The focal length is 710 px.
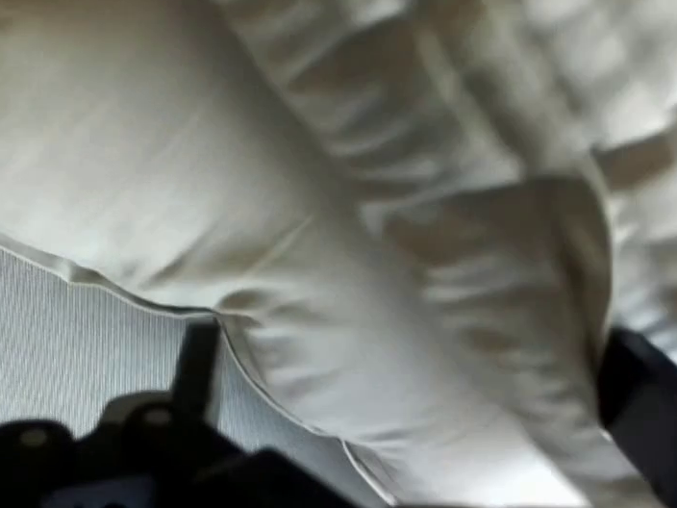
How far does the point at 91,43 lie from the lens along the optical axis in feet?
0.62

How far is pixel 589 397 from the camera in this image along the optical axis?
16.6cm

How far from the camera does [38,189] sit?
0.664ft

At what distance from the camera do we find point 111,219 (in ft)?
0.69

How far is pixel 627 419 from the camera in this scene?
153 mm

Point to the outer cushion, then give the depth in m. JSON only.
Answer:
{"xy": [105, 146], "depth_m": 0.198}

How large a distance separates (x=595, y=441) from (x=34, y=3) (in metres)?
0.18

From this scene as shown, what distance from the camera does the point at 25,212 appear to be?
0.21 metres

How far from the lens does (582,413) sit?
0.553ft

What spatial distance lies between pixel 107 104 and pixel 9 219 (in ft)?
0.17

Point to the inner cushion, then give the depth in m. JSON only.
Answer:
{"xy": [157, 162], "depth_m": 0.202}

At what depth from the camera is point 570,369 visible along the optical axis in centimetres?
16.5

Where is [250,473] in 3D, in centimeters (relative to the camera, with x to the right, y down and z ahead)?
(-1.2, 2.9, 9.2)

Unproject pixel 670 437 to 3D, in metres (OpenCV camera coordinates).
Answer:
(0.061, 0.034, 0.137)
